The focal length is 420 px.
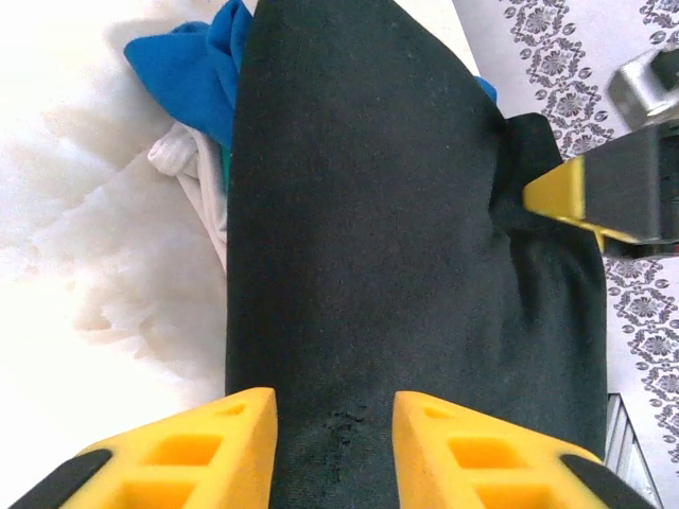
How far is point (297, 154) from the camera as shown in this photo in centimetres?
16.7

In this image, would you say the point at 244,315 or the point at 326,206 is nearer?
the point at 244,315

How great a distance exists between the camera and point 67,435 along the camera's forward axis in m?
0.160

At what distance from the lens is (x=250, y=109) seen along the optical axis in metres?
0.163

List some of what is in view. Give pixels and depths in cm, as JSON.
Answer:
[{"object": "blue t-shirt", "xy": [186, 69], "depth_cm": 19.9}, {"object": "flat black t-shirt", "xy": [371, 212], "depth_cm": 18.1}]

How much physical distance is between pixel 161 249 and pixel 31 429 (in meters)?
0.089

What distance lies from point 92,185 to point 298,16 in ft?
0.388

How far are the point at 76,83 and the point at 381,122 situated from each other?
0.473 ft

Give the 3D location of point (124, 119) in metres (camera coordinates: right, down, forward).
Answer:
(-0.103, -0.069, 0.205)

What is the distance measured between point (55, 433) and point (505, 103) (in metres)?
0.637

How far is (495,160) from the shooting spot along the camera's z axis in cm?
25.7

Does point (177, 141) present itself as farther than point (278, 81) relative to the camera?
Yes

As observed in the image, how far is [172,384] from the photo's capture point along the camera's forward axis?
0.192m

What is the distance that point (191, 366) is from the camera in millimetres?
200

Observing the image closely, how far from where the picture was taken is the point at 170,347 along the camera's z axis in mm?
195

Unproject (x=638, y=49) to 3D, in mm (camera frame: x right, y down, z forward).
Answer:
(363, -248, 491)

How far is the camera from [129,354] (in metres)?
0.182

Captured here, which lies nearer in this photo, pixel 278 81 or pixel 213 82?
pixel 278 81
